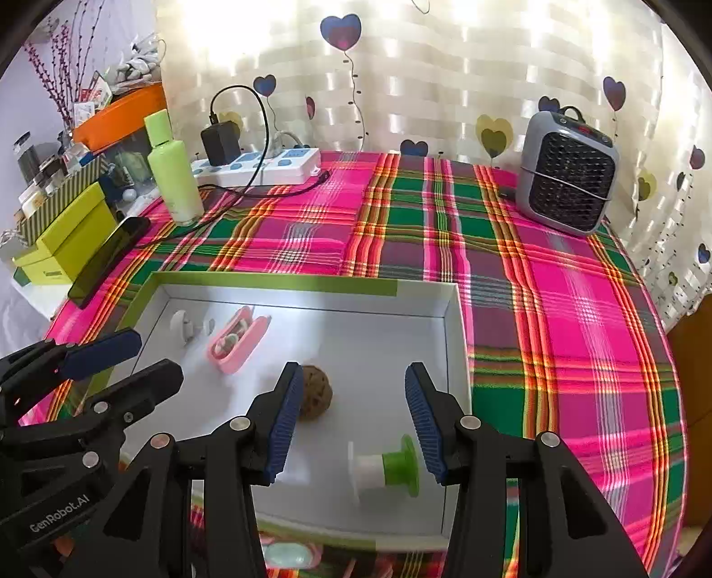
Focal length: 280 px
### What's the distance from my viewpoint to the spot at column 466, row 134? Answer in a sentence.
Looking through the camera, the spot at column 466, row 134 is about 15.3 inches away.

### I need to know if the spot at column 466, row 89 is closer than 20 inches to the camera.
yes

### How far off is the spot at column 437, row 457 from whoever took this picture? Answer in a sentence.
The distance between the lens and the spot at column 437, row 457 is 2.7 inches.

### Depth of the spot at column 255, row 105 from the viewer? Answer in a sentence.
The camera sees the spot at column 255, row 105 at a depth of 16.5 inches.

